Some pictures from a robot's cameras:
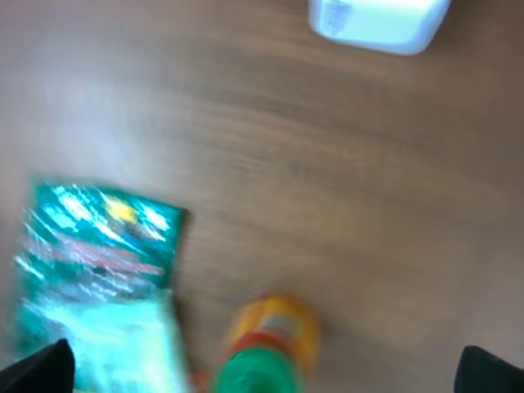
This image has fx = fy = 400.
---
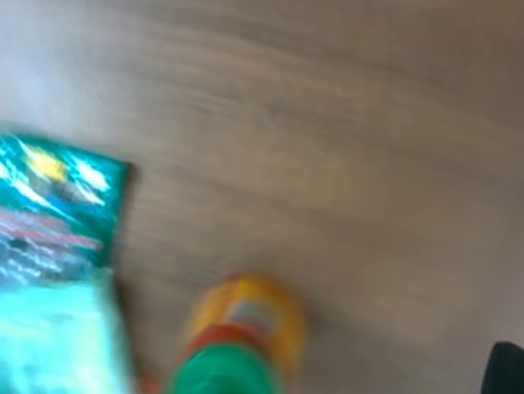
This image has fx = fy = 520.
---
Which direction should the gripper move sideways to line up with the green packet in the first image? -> left
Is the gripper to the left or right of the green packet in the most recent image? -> right
